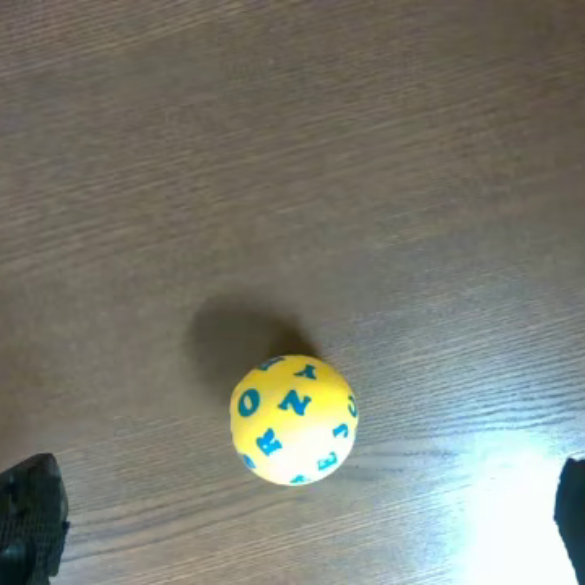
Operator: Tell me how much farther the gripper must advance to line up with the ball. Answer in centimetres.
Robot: 13.0
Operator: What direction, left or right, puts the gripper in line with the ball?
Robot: left
